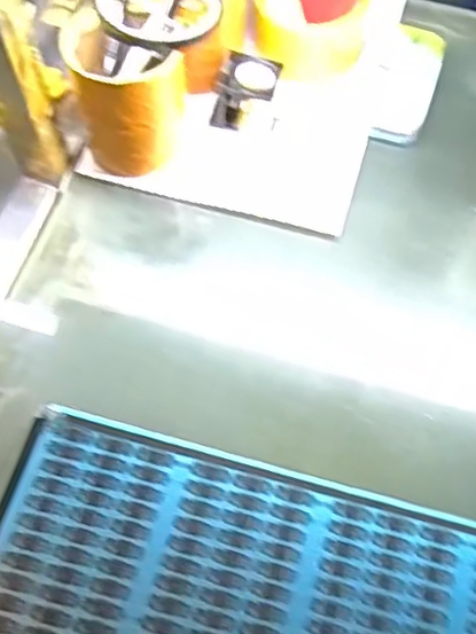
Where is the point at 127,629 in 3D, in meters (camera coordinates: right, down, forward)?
(-0.066, 0.186, 0.420)

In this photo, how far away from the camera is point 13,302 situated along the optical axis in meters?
0.52

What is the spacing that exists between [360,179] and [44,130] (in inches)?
9.64

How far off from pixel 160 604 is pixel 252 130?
14.71 inches

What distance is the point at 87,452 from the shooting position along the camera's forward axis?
46.8cm

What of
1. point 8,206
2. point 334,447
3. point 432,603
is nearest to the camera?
point 432,603

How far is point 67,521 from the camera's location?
17.65 inches

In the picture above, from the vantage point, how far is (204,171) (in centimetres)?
58.0

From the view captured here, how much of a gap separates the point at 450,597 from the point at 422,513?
53mm

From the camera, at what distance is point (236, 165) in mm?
583

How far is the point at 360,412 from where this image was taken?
495mm

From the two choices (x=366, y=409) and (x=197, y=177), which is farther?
(x=197, y=177)

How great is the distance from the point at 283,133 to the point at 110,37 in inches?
6.25

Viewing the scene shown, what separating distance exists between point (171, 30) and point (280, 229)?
165 millimetres

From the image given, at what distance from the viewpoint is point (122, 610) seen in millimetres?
425

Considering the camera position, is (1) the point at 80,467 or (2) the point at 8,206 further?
(2) the point at 8,206

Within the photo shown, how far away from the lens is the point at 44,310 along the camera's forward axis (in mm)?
525

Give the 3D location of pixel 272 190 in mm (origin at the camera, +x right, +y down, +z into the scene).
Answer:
(28, -102, 576)

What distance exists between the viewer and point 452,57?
616 mm

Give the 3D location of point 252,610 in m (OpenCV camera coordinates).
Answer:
(0.009, 0.177, 0.424)

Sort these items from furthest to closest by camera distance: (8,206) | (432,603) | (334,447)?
(8,206)
(334,447)
(432,603)

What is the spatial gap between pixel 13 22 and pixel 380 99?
0.988 feet
